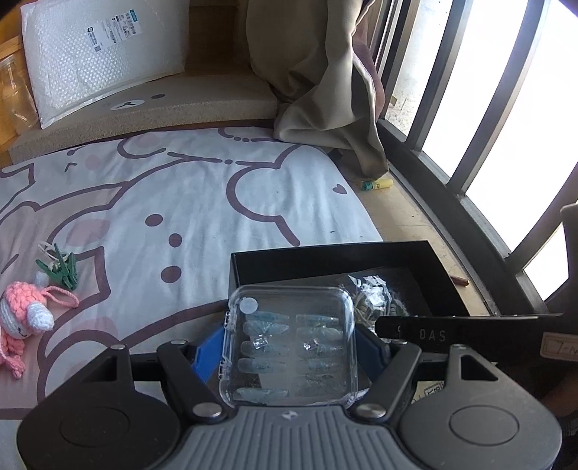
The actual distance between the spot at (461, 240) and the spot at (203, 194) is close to 36 cm.
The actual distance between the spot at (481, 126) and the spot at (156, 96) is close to 55 cm.
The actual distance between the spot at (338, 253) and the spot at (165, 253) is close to 17 cm.
